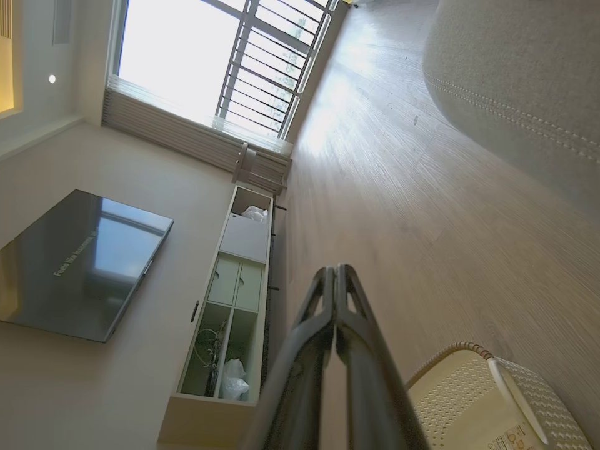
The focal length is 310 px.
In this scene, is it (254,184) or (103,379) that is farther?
(254,184)

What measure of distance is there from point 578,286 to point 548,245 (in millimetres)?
84

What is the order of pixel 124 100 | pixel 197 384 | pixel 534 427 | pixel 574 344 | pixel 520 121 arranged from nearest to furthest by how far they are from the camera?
pixel 520 121, pixel 534 427, pixel 574 344, pixel 197 384, pixel 124 100

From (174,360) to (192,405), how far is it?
560 mm

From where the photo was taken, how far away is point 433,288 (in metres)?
0.729

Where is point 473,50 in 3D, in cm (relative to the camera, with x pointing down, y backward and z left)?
(-16.5, -27.3, -16.3)

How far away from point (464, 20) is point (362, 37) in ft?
6.897

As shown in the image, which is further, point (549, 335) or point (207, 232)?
point (207, 232)

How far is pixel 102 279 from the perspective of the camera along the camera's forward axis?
190.2cm

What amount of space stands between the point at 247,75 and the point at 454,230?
10.791 ft

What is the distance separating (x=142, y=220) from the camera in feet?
7.951

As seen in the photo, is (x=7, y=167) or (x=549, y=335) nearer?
(x=549, y=335)

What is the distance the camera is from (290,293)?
1.924 meters

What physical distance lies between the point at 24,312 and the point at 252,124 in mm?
2736

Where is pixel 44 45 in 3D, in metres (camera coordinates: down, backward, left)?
(-1.477, -2.656, 2.098)

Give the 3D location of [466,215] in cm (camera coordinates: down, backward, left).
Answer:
(-2.1, -68.9, -39.1)

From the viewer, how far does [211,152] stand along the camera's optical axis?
352.8 centimetres

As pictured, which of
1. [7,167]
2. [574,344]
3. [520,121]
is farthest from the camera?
[7,167]

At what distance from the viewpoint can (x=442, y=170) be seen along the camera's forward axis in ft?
2.724

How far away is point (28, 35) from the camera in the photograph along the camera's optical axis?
2.470 m

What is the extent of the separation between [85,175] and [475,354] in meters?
3.156

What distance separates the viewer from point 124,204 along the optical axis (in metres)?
2.626

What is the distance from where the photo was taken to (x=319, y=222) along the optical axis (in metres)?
1.836
